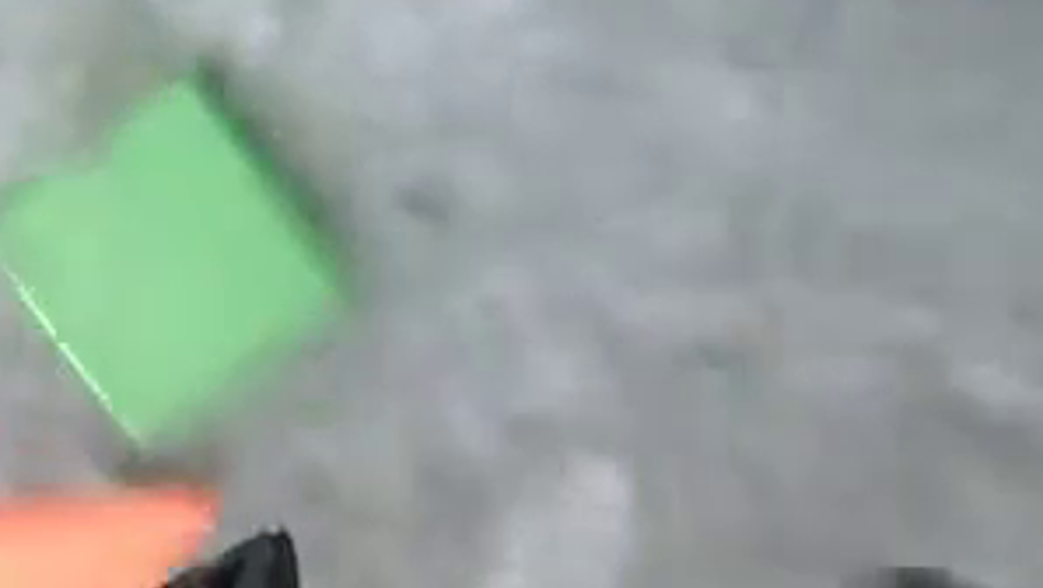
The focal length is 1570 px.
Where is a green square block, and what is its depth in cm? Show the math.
Position in the image: (169, 264)
Edge pixels: (56, 344), (280, 175)
Size in pixels = sqrt((280 - 56)^2 + (344 - 175)^2) = 281 px
Real size ≈ 3.7 cm
Depth = focal length * real size / size in pixels = 1570 * 3.7 / 281 = 20.7 cm
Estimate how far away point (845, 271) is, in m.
0.21
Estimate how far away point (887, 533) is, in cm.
22.2
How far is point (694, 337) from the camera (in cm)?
21.1
